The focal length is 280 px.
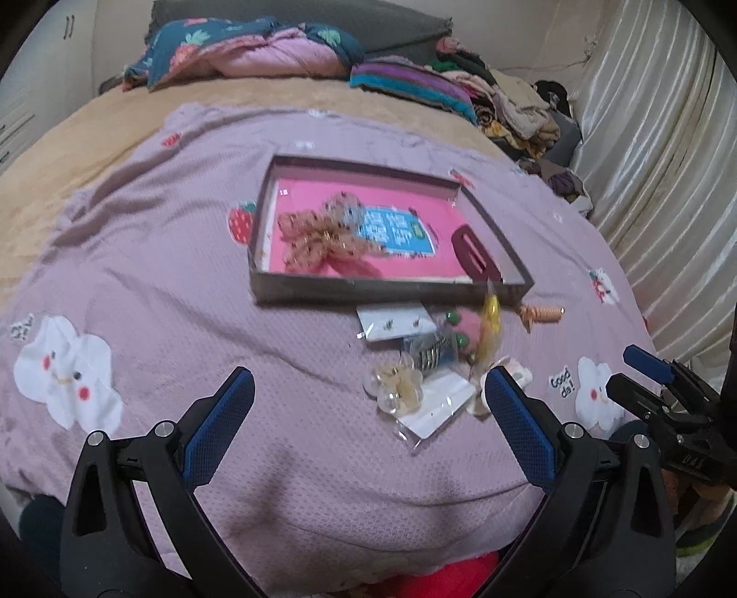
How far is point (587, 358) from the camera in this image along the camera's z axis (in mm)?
293

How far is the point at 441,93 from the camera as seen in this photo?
1003 mm

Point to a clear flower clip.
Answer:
(396, 386)

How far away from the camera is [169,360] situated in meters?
0.175

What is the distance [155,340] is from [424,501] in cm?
24.1

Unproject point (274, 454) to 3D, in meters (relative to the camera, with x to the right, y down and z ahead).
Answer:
(-0.062, 0.107, 0.159)

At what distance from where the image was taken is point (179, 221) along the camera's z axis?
0.267 meters

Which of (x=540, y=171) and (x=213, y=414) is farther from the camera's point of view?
(x=540, y=171)

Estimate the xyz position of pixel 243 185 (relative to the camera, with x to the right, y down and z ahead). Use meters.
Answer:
(-0.161, -0.139, 0.324)

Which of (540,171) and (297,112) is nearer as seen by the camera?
(297,112)

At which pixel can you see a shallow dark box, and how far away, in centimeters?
(392,290), 24.5 centimeters

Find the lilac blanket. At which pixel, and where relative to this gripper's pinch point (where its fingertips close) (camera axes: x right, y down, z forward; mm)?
[161, 285], offset (-189, -42, 80)

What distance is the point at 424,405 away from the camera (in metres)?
0.200

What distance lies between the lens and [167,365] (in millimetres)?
172

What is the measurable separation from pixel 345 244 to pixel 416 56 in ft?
6.744

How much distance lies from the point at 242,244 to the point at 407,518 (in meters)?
0.290

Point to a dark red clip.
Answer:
(475, 255)

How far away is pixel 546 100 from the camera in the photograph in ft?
4.653

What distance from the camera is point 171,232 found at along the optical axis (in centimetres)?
25.5

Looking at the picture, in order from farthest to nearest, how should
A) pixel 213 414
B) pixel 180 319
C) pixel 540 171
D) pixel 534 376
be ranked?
1. pixel 540 171
2. pixel 534 376
3. pixel 180 319
4. pixel 213 414

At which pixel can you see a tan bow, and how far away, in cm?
(318, 234), 27.0 cm

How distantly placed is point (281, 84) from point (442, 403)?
1.149 meters

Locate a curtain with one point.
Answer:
[654, 161]
